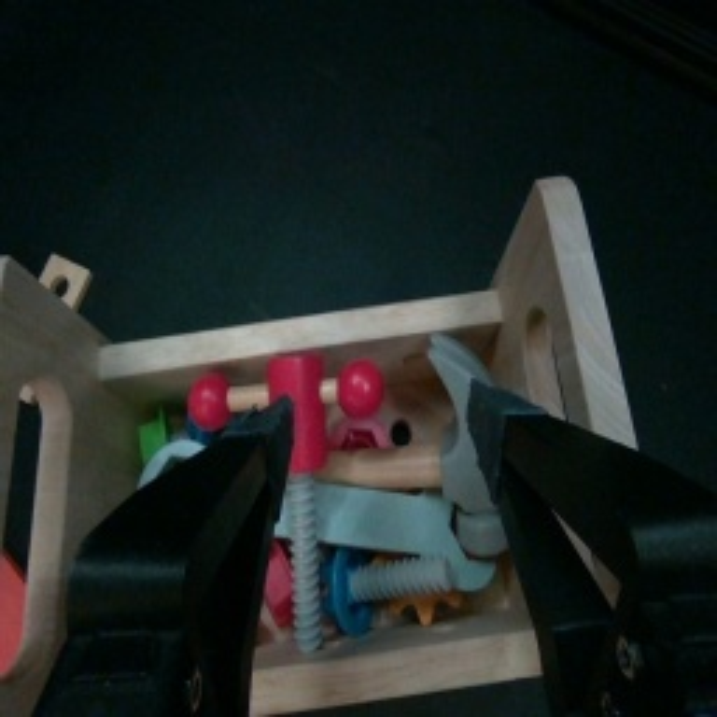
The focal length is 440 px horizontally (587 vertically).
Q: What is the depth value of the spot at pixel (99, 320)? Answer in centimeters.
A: 25.3 cm
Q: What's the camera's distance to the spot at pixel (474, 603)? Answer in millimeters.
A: 200 mm
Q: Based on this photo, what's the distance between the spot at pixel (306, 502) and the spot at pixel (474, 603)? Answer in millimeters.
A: 89 mm
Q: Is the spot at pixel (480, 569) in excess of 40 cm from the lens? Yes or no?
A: no
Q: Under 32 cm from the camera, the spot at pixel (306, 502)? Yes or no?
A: yes
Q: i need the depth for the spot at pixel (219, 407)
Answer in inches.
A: 7.3 in
